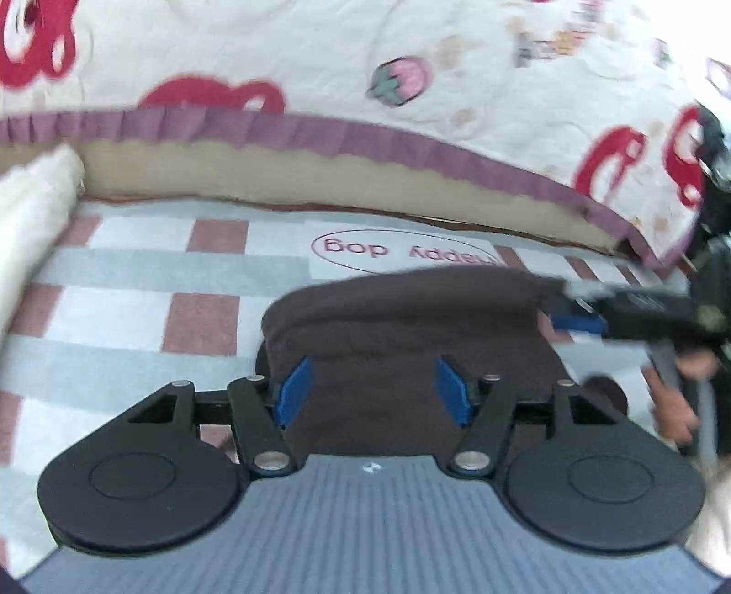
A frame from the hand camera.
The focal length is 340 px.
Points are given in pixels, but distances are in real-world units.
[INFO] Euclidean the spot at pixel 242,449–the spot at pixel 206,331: 0.25 m
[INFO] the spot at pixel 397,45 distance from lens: 0.34 m
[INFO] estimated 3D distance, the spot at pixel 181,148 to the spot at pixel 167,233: 0.11 m
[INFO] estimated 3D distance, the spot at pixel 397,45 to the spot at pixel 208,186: 0.31 m
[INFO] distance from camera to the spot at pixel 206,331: 0.28 m
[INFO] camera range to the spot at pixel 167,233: 0.36 m
